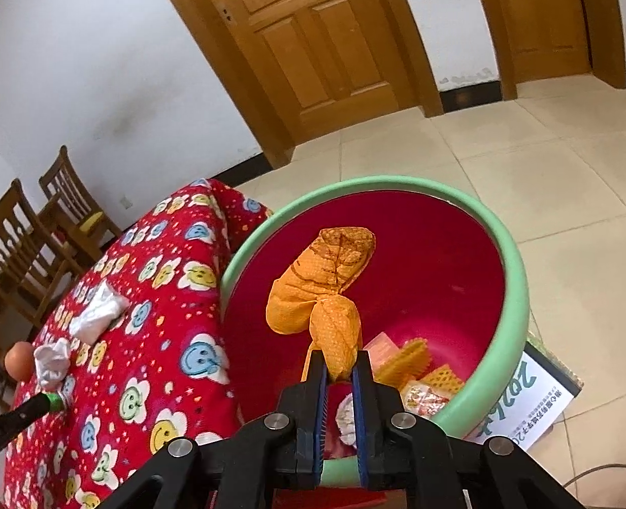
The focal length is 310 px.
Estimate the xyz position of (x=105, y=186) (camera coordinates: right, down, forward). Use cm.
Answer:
(-147.3, -50.2, 183.0)

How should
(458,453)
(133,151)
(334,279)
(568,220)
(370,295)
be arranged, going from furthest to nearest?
(133,151) → (568,220) → (370,295) → (334,279) → (458,453)

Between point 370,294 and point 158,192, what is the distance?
1.947m

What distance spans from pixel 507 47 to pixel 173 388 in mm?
1776

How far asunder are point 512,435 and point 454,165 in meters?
1.053

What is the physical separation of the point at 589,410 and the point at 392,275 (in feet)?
1.793

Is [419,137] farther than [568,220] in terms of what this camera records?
Yes

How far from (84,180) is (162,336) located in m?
2.283

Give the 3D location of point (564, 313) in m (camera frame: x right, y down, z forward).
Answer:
(0.582, 0.127, 0.548)

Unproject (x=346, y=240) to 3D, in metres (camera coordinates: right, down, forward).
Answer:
(0.015, -0.006, 0.141)

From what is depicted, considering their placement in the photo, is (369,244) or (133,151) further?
(133,151)

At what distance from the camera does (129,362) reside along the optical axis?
0.696 feet

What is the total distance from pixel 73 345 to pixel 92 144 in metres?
1.925

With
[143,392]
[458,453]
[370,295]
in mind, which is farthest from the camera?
[370,295]

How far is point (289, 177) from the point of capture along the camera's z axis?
5.240ft

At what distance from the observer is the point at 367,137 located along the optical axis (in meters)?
1.538

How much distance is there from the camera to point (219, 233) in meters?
0.334

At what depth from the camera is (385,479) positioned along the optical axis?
58 millimetres

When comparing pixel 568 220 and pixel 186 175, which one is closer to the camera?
pixel 568 220

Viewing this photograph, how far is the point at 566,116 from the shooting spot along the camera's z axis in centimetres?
100.6

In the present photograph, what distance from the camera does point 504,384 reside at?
0.114 m

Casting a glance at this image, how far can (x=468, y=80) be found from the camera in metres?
1.266

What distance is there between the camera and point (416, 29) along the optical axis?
1.119 metres
